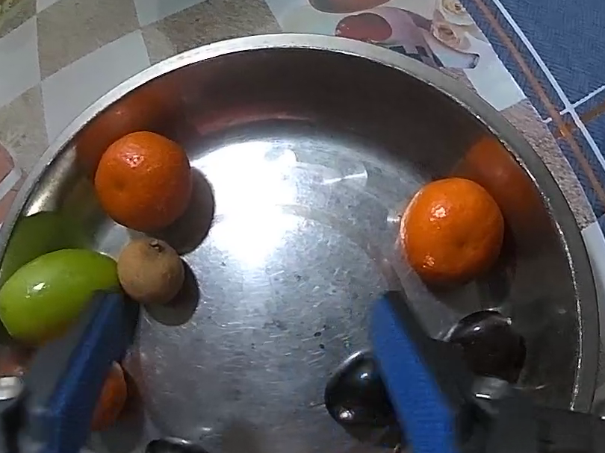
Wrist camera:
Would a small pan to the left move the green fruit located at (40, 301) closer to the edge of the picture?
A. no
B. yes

A

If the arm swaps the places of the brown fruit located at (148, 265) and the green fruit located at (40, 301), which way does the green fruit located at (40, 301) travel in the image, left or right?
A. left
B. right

B

